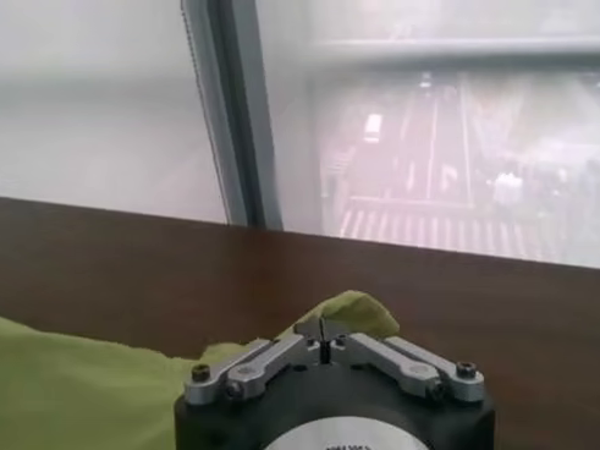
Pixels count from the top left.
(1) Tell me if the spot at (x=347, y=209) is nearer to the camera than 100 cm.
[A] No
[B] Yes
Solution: B
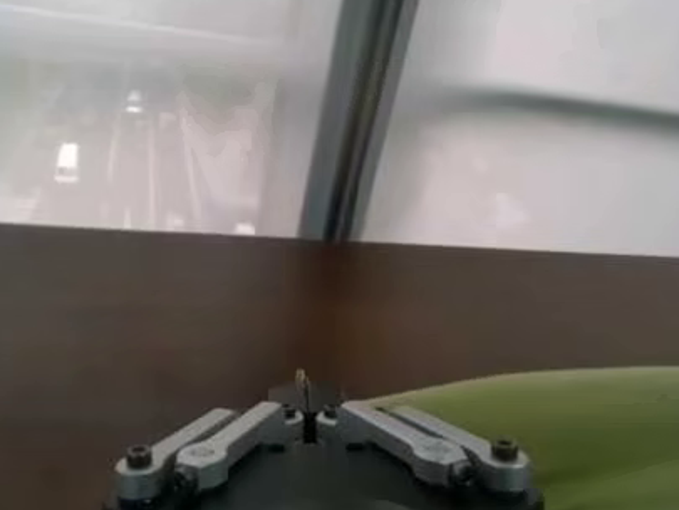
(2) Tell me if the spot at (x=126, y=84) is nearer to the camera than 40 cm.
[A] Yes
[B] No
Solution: B
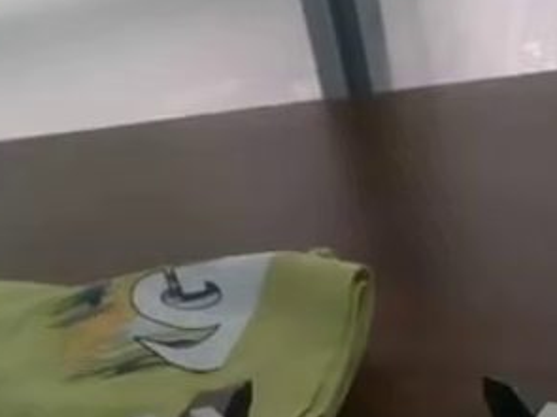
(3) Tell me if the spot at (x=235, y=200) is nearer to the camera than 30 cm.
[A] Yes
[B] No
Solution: B
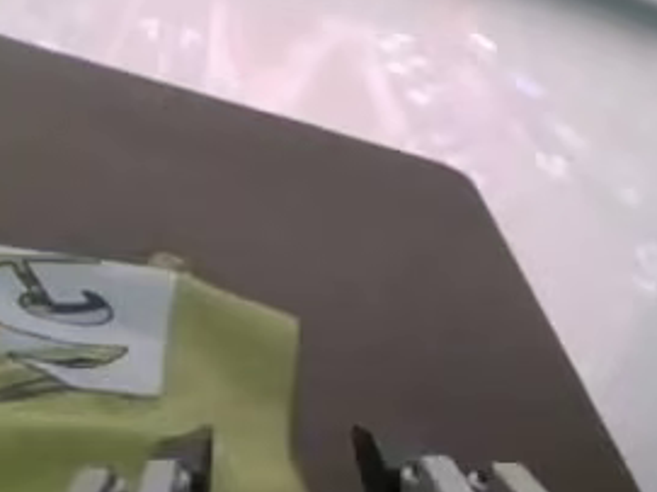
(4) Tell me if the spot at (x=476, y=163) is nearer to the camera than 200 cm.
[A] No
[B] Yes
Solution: B
